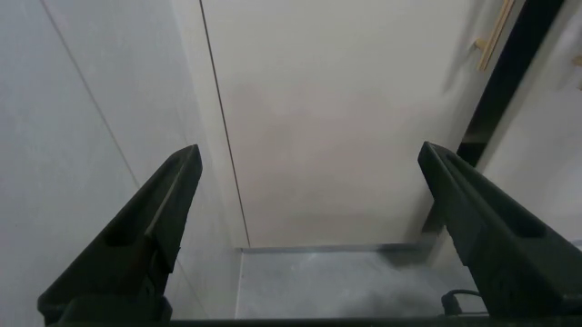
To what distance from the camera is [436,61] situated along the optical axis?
41.4cm

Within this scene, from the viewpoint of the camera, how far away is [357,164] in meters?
0.553

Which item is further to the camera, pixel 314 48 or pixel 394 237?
pixel 394 237

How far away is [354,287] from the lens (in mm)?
753

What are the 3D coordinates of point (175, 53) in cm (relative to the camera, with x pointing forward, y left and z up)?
(38.2, 15.0, 15.0)

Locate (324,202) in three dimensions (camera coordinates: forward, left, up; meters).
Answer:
(0.627, -0.071, -0.072)

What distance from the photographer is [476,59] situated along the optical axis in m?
0.411

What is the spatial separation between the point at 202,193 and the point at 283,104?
196 mm

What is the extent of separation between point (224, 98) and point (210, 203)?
0.625ft

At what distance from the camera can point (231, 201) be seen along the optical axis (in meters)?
0.621

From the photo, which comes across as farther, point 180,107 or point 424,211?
point 424,211

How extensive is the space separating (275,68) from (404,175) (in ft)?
1.071

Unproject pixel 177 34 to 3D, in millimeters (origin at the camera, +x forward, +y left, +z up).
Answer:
(387, 149, 176)

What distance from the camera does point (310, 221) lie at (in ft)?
2.167

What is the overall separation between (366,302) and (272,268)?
250mm

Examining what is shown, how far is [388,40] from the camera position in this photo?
39.4cm

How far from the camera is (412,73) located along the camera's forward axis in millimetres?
427

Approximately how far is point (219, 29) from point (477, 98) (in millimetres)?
395

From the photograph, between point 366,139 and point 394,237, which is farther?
point 394,237

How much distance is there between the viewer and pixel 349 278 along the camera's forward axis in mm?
771

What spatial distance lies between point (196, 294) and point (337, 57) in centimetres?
39.4
